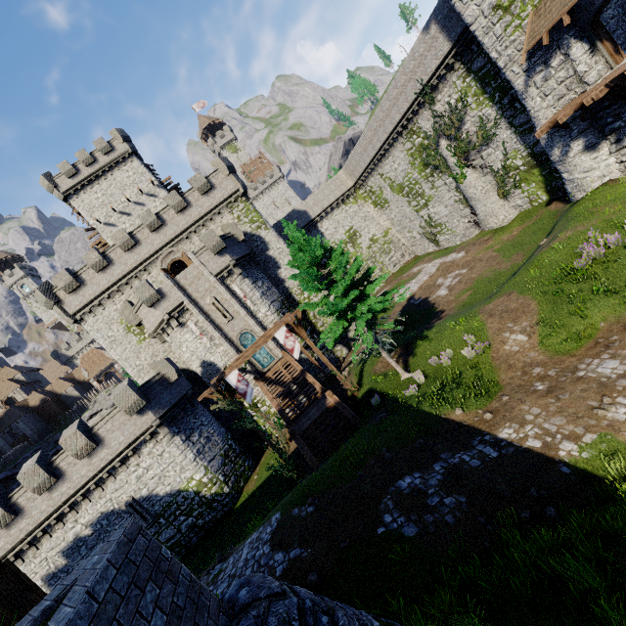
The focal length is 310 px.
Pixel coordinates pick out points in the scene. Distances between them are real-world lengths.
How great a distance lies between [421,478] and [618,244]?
14.0 meters

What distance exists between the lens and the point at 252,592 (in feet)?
14.9

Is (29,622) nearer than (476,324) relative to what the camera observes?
Yes

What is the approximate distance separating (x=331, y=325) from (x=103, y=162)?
39316 mm

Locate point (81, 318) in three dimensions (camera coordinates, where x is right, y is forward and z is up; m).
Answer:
(-20.99, 28.41, -0.49)

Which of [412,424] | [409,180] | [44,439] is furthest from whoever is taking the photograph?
[44,439]

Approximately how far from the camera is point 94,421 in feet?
179

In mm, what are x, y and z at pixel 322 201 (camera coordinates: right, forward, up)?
(1252, 42156, 14952)

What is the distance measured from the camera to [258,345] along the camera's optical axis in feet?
61.9

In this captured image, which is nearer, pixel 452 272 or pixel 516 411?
pixel 516 411

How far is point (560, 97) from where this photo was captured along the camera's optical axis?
17.7m

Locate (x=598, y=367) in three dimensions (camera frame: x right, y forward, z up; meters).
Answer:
(9.52, 10.45, -1.81)

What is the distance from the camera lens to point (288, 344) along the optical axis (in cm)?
1873

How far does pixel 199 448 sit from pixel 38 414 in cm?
5483

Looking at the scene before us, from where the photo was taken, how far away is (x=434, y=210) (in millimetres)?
35594

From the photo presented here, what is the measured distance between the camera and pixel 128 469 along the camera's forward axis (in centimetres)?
2191

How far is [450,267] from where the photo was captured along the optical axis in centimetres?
2994

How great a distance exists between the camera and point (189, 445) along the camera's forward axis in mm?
23094

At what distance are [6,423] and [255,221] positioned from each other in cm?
5920

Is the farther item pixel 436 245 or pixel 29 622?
pixel 436 245

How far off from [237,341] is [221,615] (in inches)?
958

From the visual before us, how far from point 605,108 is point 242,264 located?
26201mm

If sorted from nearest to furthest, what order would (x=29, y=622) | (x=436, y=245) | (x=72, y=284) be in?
1. (x=29, y=622)
2. (x=72, y=284)
3. (x=436, y=245)
